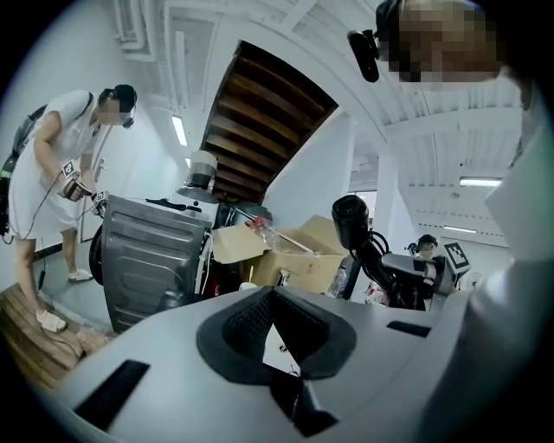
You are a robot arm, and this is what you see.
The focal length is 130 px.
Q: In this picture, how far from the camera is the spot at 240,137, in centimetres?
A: It's roughly 157.6 centimetres from the lens.
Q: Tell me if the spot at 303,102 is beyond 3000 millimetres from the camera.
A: no
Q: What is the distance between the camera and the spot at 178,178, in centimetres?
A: About 373.8 centimetres.
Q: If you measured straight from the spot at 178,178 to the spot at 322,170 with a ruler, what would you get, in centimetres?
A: The distance is about 456.5 centimetres.
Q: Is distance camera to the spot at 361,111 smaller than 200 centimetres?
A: yes
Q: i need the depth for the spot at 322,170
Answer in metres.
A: Estimated at 1.439 metres.
